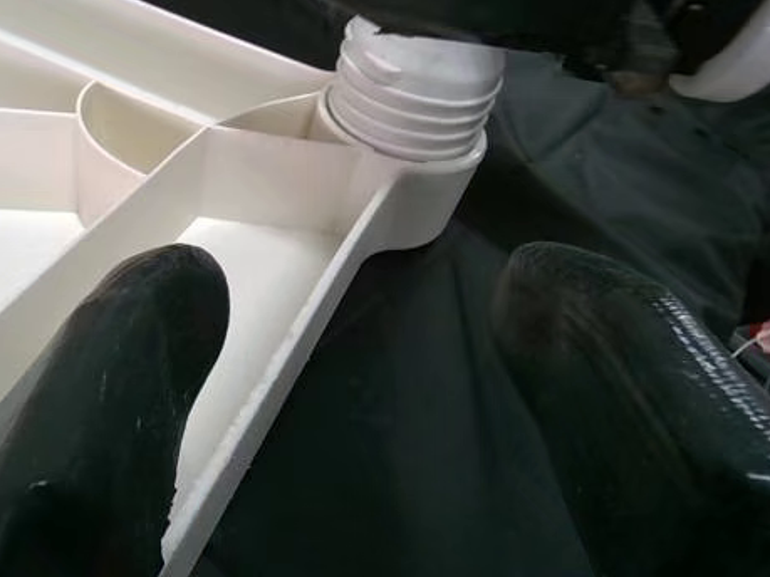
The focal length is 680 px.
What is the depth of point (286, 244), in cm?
20.1
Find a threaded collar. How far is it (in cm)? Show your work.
Position in the image: (416, 104)
Opposite edges: (334, 78), (489, 113)
Apparent size = sqrt((489 - 334)^2 + (113 - 78)^2) = 159 px
True size: about 4.6 cm
Depth = focal length * true size / apparent size = 680 * 4.6 / 159 = 19.7 cm
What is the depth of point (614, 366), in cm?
7.0
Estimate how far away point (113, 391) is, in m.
0.066
